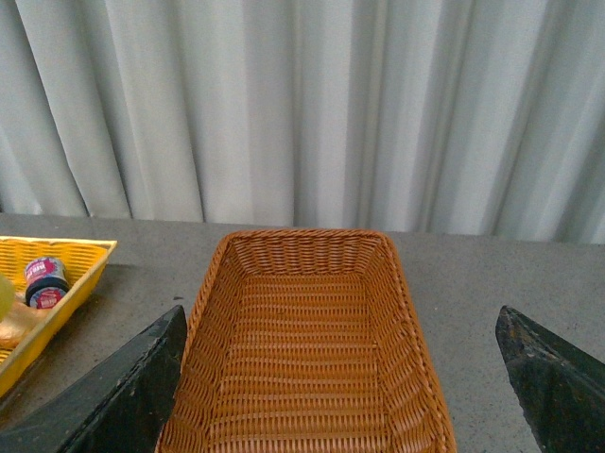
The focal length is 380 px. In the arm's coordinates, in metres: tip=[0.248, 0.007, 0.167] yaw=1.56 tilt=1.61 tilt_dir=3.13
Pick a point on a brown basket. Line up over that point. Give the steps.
Brown basket: at (302, 331)
Going straight down, the gripper lands: below the image
Gap right in the image ≈ -0.017 m
Gap up in the image ≈ 0.267 m
Image right, in the arm's axes = (cos(yaw), sin(yaw)) = (cos(1.56), sin(1.56)) = (0.011, 1.000)
Image up, in the arm's axes = (-sin(yaw), cos(yaw)) = (-1.000, 0.011)
Move = gap right × image right + gap up × image up = -0.017 × (0.011, 1.000) + 0.267 × (-1.000, 0.011) = (-0.267, -0.014) m
Target = tip + move = (0.248, 0.007) + (-0.267, -0.014) = (-0.019, -0.007) m
Length of the move = √((-0.267)² + (-0.014)²) = 0.267 m
Lined up already (within 0.02 m)? 0.267 ≥ 0.02, so no
